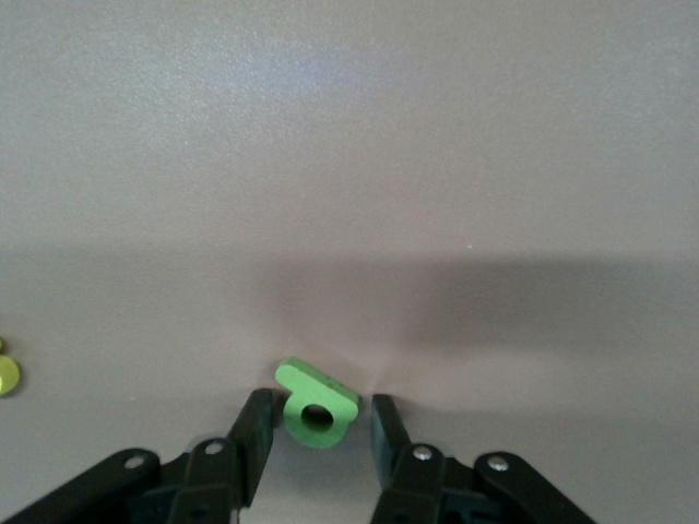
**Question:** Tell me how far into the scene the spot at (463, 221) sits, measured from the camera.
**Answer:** 14.1 cm

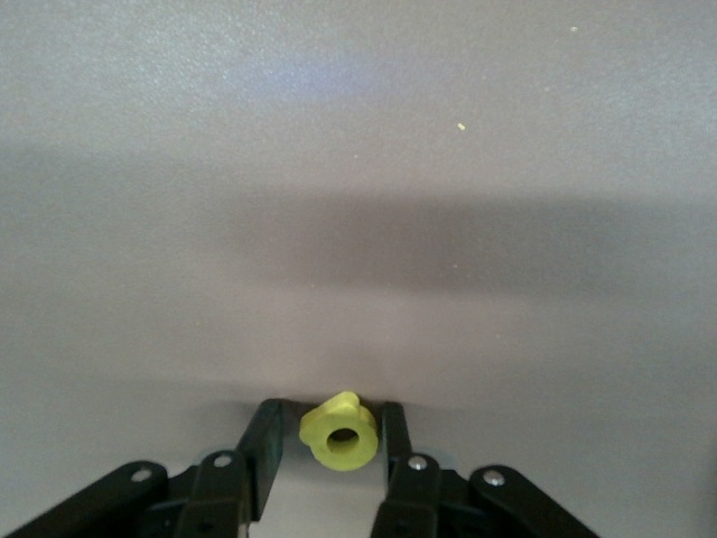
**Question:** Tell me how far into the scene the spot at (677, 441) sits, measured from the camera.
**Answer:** 15.8 cm

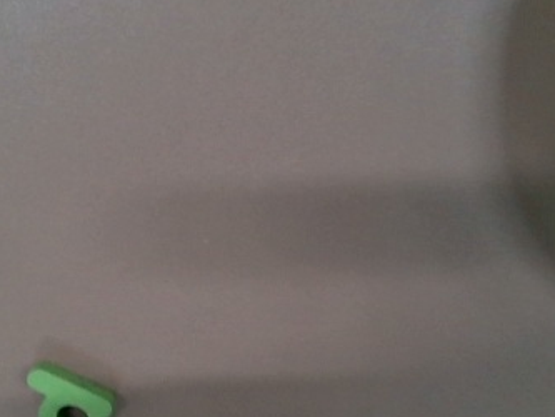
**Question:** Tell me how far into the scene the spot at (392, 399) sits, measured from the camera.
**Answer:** 24.3 cm

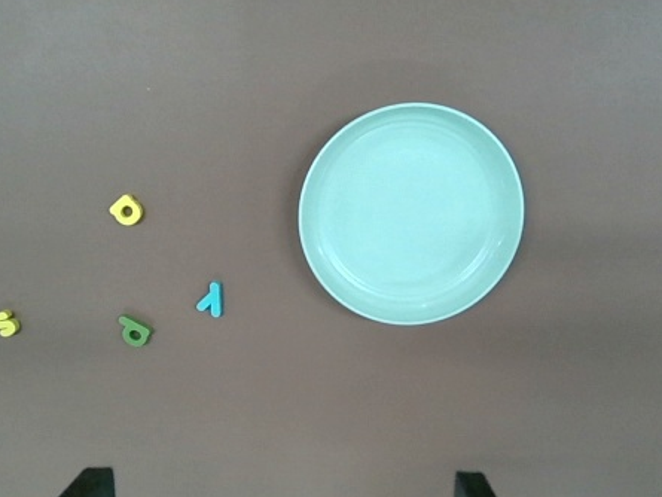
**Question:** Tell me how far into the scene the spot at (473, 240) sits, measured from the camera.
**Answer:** 53.4 cm

